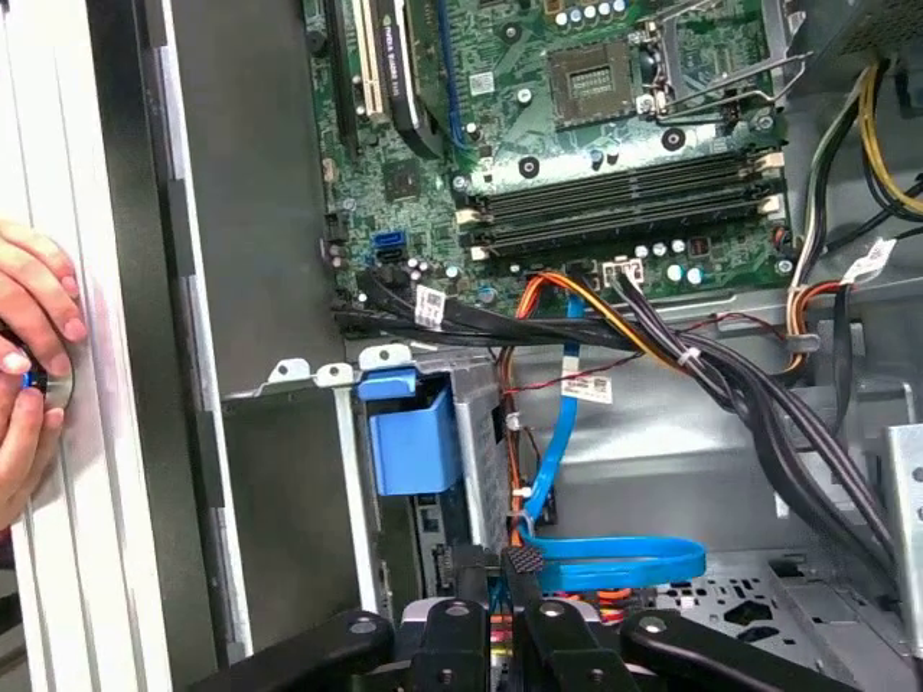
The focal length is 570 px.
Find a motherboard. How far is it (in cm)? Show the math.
Location: (508, 140)
Edges: (322, 157), (782, 157)
Size in pixels = 782 - 322 = 460 px
Physical size: about 24.4 cm
Depth = focal length * physical size / size in pixels = 570 * 24.4 / 460 = 30.2 cm
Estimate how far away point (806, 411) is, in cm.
21.7
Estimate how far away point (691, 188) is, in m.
0.286
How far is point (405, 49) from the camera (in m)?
0.254
